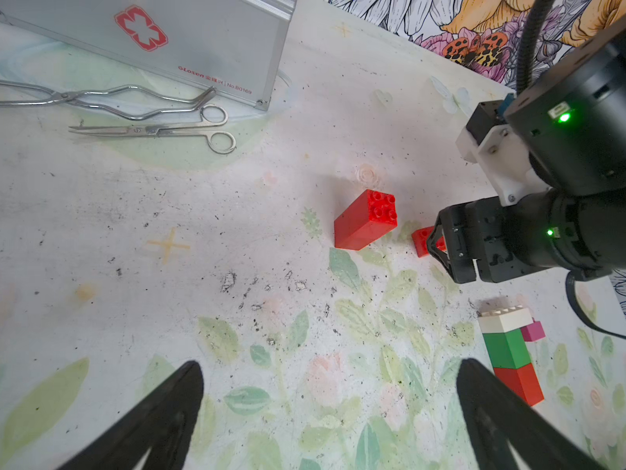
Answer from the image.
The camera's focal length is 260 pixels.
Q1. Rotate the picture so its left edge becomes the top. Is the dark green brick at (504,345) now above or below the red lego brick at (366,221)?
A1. below

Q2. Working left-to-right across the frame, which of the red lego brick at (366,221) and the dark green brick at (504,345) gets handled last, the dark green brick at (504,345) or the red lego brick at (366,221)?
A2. the dark green brick

